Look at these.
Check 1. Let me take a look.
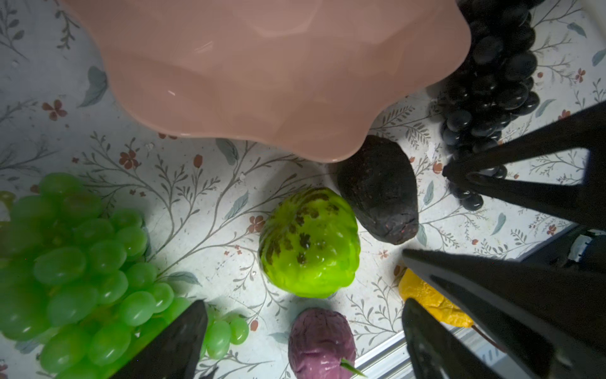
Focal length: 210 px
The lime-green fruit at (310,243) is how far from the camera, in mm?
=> About 125 millimetres.
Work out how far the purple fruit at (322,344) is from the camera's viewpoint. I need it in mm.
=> About 165 millimetres.
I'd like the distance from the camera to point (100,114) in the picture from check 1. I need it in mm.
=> About 147 millimetres.
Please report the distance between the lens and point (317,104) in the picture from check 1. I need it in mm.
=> About 135 millimetres.
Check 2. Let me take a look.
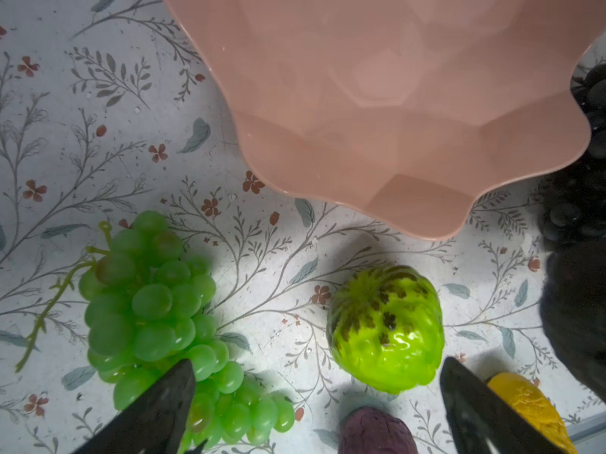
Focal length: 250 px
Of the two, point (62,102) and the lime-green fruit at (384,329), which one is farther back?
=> Point (62,102).
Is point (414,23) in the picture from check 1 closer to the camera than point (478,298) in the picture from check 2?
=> Yes.
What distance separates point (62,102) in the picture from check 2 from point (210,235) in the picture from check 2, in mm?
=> About 126 millimetres.
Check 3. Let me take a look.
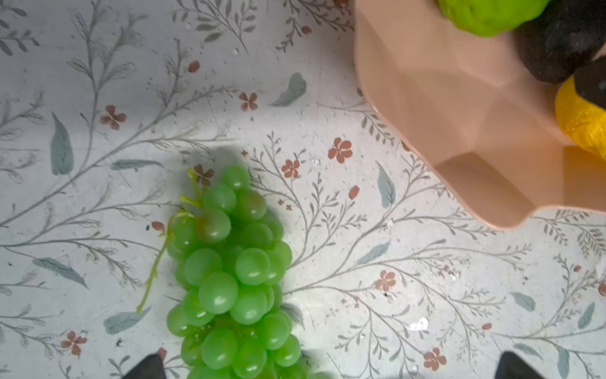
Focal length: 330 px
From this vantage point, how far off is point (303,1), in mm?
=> About 214 millimetres.
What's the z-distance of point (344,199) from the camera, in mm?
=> About 234 millimetres.
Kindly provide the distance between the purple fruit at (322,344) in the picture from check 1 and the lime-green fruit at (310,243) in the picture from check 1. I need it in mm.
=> About 94 millimetres.
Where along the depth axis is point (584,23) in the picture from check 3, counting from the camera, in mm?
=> About 175 millimetres.
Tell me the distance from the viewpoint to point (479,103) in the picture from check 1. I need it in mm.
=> About 179 millimetres.
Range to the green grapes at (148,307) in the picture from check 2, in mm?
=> About 131 millimetres.
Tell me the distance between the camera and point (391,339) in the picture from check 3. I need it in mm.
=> About 252 millimetres.
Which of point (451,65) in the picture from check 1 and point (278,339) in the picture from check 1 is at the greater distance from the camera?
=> Point (278,339) in the picture from check 1.
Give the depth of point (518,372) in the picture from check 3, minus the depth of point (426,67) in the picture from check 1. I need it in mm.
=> -47 millimetres.
